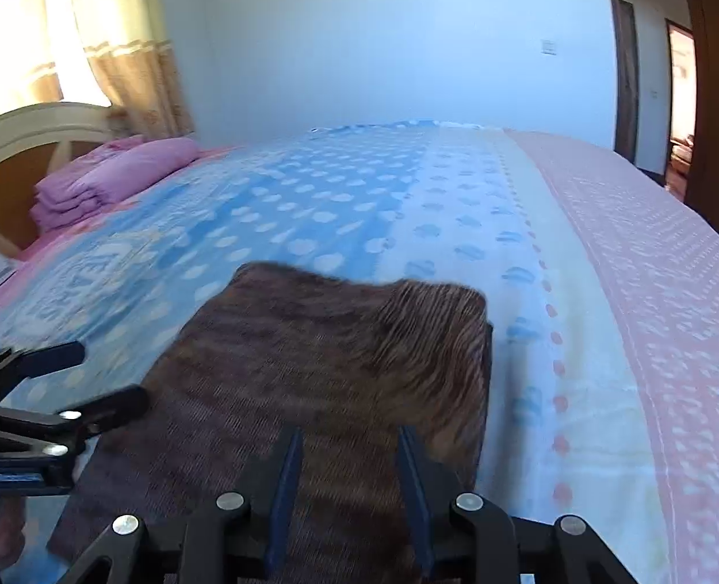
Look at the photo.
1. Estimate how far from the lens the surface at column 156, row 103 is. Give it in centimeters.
137
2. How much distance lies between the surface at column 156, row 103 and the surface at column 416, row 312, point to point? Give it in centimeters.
182
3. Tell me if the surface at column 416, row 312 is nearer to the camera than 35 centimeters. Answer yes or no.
yes
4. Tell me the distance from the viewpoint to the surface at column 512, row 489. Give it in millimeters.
141
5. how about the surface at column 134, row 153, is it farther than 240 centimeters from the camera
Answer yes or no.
no
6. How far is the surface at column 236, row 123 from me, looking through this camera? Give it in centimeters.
211
